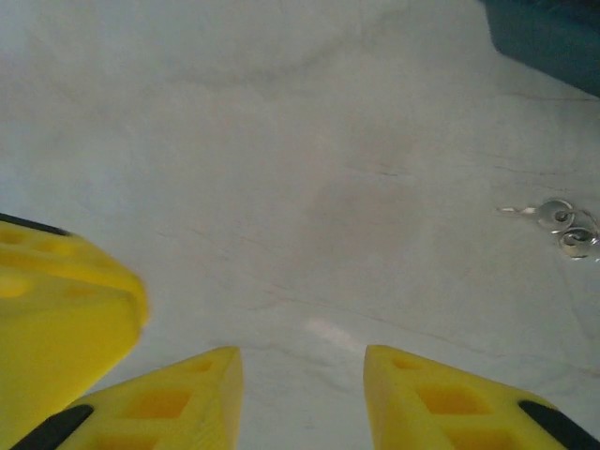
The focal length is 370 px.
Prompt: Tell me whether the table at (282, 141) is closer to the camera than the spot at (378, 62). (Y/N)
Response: N.

